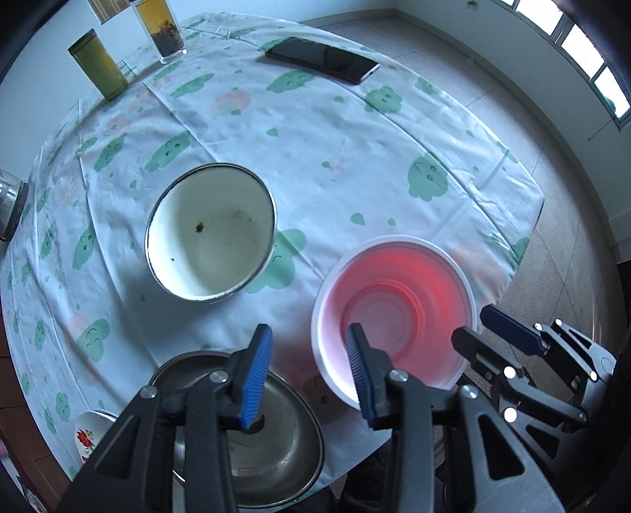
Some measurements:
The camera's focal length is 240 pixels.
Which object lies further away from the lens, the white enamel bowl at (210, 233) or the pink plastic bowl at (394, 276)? The white enamel bowl sits farther back.
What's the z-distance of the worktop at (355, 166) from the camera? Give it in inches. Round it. It's 9 inches away.
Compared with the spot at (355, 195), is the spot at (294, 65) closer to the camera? No.
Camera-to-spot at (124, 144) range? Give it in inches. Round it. Depth: 9 inches.
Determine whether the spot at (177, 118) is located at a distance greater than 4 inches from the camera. Yes.
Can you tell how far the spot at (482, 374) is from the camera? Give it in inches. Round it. The camera is 4 inches from the spot at (482, 374).
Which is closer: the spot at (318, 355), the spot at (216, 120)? The spot at (318, 355) is closer to the camera.
